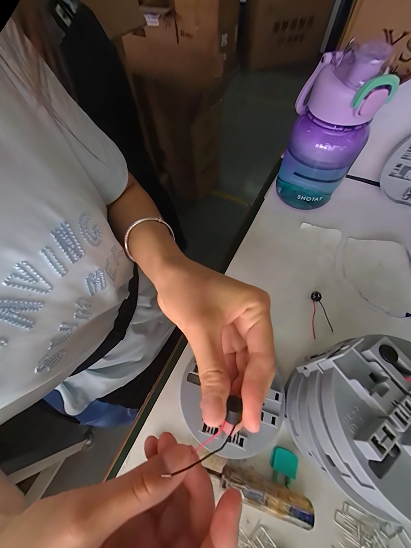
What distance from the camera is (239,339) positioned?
16.3 cm

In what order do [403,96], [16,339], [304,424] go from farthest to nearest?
[403,96] > [304,424] > [16,339]

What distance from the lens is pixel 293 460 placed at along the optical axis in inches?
7.65

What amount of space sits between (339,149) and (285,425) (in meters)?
0.307

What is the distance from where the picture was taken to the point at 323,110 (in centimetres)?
22.1

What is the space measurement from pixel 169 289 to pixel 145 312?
0.220 m

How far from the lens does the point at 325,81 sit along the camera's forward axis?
0.700 ft

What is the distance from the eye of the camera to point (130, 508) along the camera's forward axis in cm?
10.7

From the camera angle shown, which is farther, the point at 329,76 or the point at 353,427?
the point at 329,76

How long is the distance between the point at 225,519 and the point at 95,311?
18.7 centimetres

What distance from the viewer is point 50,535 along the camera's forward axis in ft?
0.323

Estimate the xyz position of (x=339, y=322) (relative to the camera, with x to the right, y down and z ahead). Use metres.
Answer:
(0.159, 0.057, 0.250)

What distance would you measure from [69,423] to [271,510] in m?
0.375

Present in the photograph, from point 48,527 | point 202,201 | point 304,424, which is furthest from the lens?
point 202,201

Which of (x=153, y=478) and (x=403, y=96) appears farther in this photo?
(x=403, y=96)

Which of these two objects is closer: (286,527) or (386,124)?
(286,527)

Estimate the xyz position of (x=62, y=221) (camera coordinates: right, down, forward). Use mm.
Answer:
(-108, -40, 160)

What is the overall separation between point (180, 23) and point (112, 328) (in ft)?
8.649

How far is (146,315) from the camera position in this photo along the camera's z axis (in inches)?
14.03

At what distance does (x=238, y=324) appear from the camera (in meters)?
0.152

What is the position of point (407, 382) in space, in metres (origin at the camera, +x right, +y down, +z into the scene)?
(0.130, 0.070, 0.136)

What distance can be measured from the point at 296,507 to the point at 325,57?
0.426 meters

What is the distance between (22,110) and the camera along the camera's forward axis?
0.151m
